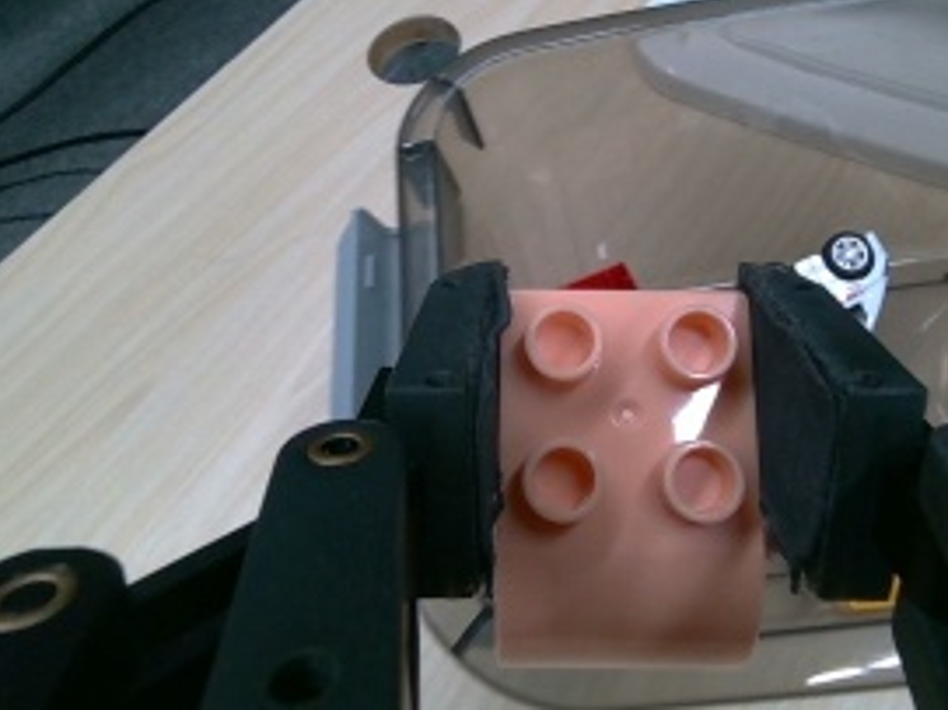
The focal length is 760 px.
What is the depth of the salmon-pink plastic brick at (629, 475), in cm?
9.2
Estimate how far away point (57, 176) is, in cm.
125.2
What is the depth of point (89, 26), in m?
1.428
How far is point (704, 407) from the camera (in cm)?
9.6
